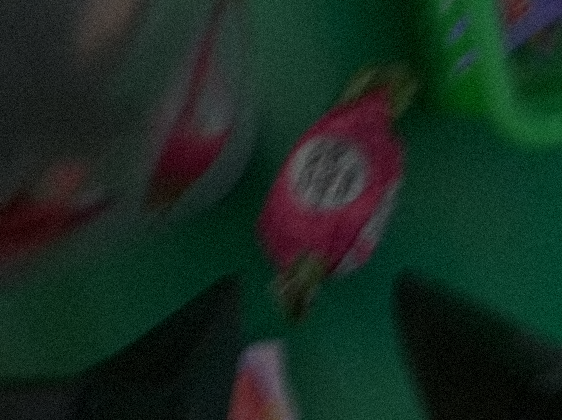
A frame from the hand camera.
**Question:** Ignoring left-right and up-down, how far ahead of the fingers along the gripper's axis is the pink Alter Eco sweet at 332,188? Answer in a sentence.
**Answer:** The approach-axis offset between the TCP and the pink Alter Eco sweet at 332,188 is 1.4cm.

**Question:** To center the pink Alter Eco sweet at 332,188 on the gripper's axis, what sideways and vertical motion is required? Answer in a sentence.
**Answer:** Depth aside, aligning with the pink Alter Eco sweet at 332,188 needs a move of 0.5cm to the right and 2.5cm up.

